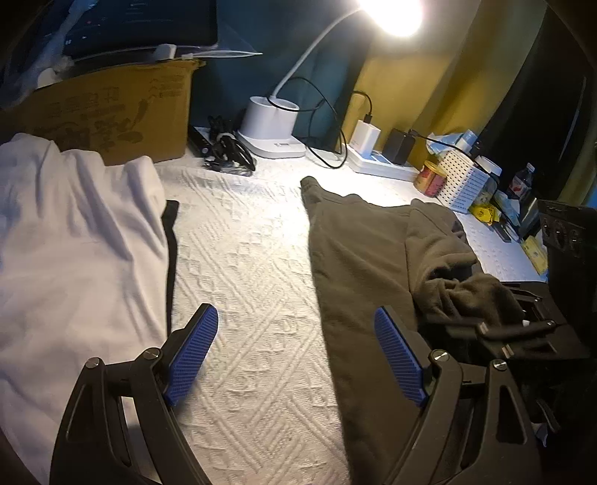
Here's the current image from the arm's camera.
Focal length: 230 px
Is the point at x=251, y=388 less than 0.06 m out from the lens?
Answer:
no
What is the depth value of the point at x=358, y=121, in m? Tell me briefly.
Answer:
Roughly 0.371 m.
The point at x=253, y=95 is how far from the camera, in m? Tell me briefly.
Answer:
Maybe 0.312 m.
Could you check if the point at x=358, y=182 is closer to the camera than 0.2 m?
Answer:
no
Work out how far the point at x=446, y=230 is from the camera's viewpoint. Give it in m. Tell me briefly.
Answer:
Estimated at 0.271 m.
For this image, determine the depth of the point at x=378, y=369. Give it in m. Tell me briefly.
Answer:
About 0.143 m.
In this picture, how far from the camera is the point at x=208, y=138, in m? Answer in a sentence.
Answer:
The point at x=208, y=138 sits about 0.318 m away.
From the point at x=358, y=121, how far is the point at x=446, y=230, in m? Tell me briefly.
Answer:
0.252 m or so.
